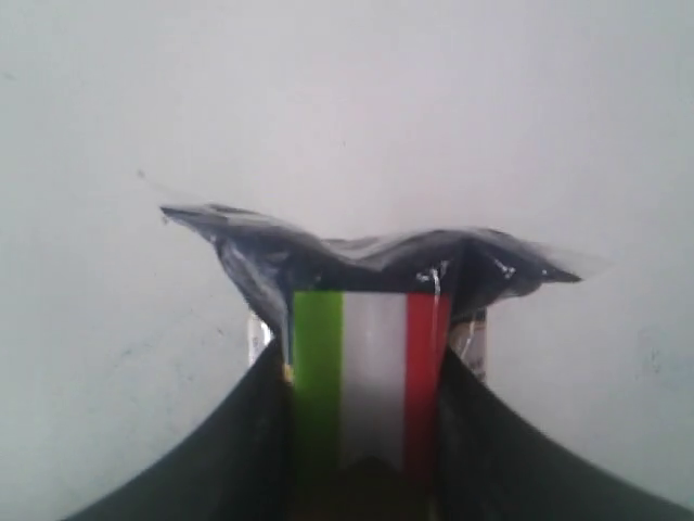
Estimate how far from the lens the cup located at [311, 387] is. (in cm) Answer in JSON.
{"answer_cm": null}
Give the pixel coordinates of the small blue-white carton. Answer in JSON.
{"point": null}
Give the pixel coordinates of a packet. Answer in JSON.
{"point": [370, 369]}
